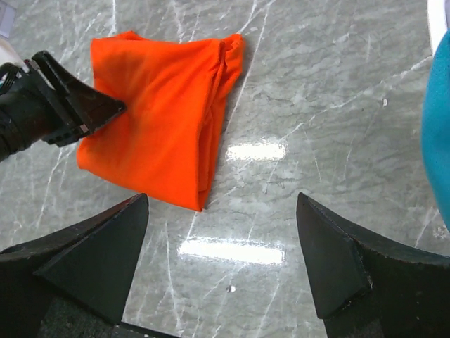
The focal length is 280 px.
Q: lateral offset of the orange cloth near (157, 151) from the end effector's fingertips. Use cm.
Roughly 8.9 cm left for the orange cloth near (157, 151).
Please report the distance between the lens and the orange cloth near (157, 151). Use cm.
I'd say 35.0 cm.
